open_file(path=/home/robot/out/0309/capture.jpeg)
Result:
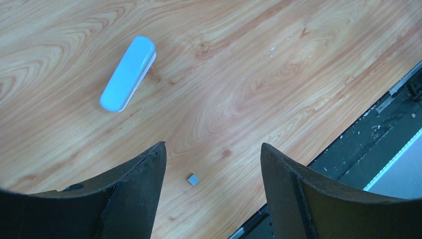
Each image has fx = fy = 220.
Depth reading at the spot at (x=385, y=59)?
Around 44.9 centimetres

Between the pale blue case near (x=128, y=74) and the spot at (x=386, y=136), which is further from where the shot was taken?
The spot at (x=386, y=136)

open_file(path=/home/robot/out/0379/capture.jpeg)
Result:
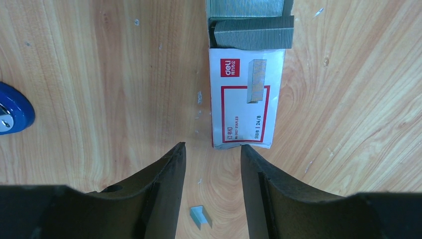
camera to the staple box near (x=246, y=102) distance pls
Around 12.3 centimetres

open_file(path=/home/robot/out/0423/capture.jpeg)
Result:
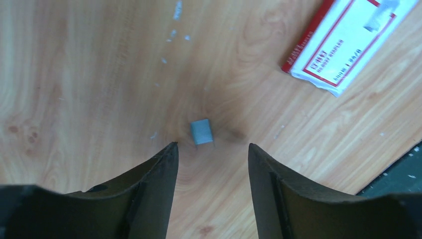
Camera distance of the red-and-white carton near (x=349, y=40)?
Around 11.0 centimetres

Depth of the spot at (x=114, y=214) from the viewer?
Around 5.2 centimetres

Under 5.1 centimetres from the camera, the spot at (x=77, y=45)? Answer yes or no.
No

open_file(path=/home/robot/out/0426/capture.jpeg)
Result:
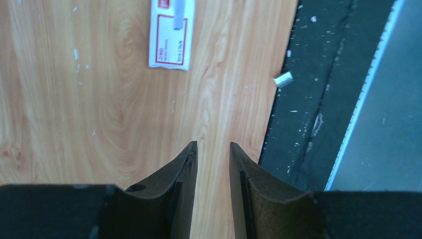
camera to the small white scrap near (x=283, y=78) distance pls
Around 24.9 centimetres

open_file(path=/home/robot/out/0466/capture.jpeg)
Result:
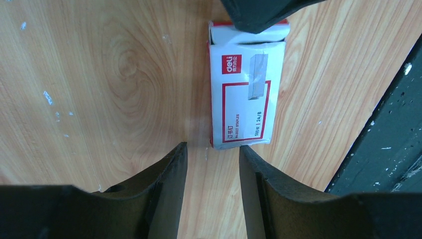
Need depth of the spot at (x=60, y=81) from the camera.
Around 11.5 centimetres

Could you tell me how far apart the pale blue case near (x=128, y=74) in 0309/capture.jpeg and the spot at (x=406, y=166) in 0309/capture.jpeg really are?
Around 57.6 centimetres

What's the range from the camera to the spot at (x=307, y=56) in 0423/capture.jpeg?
Around 11.3 centimetres

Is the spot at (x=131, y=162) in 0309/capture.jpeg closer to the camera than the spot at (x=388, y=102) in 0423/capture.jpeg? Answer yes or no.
Yes

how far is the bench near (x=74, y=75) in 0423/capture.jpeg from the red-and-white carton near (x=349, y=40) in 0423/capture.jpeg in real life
Around 14.8 centimetres

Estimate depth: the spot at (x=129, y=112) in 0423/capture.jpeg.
Around 13.4 centimetres

